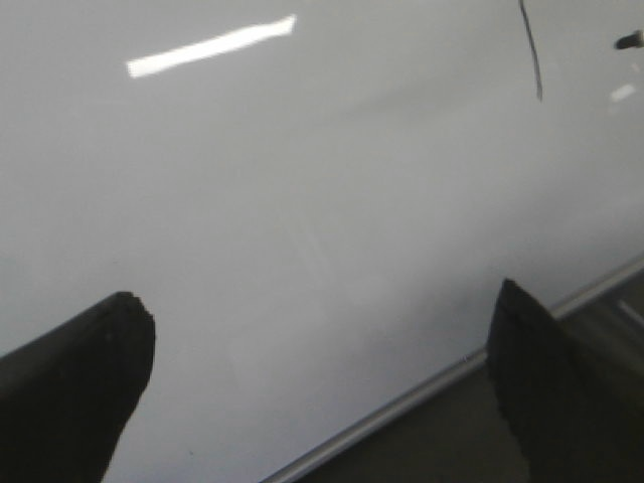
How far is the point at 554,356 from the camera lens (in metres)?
0.078

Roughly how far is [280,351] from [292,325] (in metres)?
0.023

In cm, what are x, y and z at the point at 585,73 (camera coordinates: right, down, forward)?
(23.3, -12.9, 44.1)

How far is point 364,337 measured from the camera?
1.376 ft

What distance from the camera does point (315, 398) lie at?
0.414 m

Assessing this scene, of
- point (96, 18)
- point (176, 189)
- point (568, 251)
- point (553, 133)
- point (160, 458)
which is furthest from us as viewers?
point (568, 251)

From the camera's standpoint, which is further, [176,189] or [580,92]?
[580,92]

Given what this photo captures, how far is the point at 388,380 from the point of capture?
440mm

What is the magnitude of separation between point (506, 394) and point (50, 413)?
77mm

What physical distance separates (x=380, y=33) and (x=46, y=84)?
8.87 inches

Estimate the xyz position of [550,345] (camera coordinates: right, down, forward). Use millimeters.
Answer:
(37, 20, 80)

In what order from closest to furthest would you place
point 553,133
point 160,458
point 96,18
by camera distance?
point 96,18, point 160,458, point 553,133

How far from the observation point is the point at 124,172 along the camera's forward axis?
0.322 metres

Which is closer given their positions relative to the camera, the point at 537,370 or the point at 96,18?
the point at 537,370

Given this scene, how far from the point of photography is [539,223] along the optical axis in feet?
1.524

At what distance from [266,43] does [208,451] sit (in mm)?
308

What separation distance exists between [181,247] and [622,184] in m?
0.426

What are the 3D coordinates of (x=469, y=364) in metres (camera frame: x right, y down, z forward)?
(0.140, 0.139, 0.473)

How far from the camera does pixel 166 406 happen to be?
1.197 feet

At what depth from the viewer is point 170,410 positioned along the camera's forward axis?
14.43 inches

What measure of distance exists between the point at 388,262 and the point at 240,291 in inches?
4.93

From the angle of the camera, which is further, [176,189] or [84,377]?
[176,189]

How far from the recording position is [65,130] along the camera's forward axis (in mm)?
304
